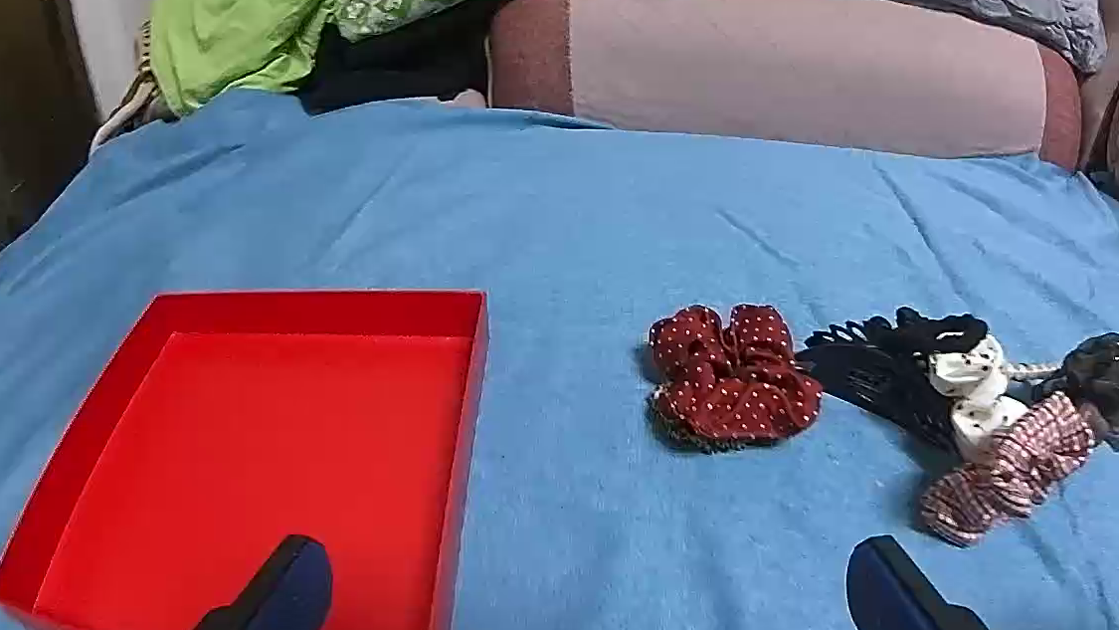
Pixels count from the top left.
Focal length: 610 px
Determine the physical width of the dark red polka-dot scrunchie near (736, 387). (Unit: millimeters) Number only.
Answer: 76
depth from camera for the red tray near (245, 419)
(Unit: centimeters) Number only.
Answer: 30.6
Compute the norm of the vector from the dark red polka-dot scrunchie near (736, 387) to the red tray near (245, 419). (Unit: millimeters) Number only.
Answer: 268
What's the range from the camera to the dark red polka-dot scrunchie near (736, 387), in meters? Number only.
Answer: 0.295
